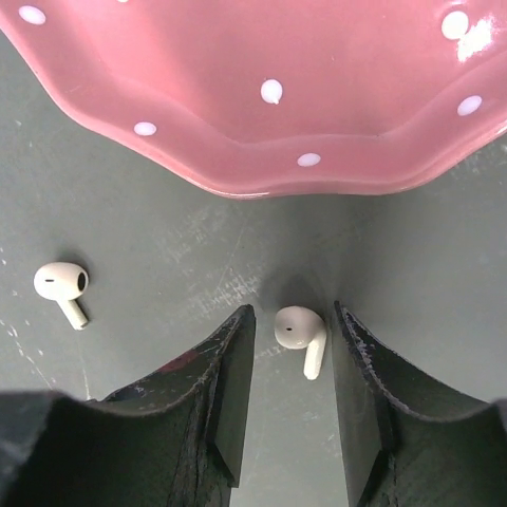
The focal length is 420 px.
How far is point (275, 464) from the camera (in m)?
0.185
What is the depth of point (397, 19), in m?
0.106
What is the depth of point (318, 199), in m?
0.137
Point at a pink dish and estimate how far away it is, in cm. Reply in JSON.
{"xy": [390, 90], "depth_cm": 11.2}
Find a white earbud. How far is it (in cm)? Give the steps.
Position in the image: (61, 282)
Endpoints: (57, 302), (86, 273)
Size in pixels = sqrt((86 - 57)**2 + (302 - 273)**2) = 41 px
Real size ~ 1.6 cm
Distance from the camera = focal length * real size / size in pixels = 420 * 1.6 / 41 = 16.4 cm
